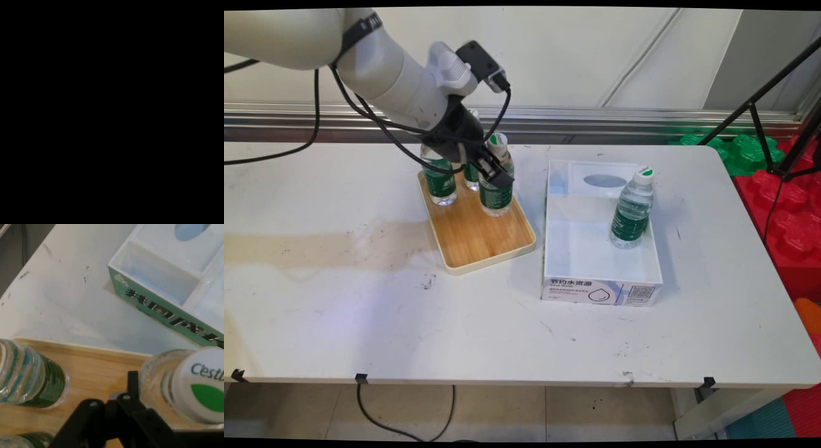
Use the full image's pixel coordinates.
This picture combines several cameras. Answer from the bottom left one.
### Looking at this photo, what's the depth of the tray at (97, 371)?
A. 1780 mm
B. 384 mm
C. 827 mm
B.

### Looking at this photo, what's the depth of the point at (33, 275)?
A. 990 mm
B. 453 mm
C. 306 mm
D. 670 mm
B.

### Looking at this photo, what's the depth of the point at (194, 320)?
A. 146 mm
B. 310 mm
B.

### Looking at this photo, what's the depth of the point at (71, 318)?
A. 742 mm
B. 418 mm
B.

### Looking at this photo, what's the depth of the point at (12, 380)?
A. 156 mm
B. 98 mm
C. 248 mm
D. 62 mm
C.

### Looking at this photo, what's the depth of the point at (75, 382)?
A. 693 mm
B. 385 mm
B.

